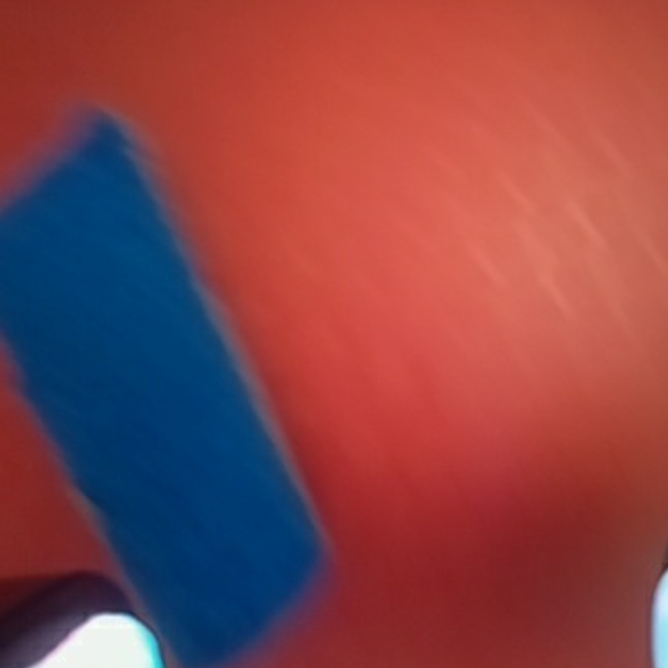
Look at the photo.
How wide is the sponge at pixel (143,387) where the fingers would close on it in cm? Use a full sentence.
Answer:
The breadth of the sponge at pixel (143,387) is about 3.3 centimetres.
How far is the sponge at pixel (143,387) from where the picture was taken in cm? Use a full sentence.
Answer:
Measured from the camera, the sponge at pixel (143,387) is 10.9 centimetres away.
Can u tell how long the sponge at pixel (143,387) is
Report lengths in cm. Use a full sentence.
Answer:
Along its longest axis, the sponge at pixel (143,387) measures 8.3 centimetres.
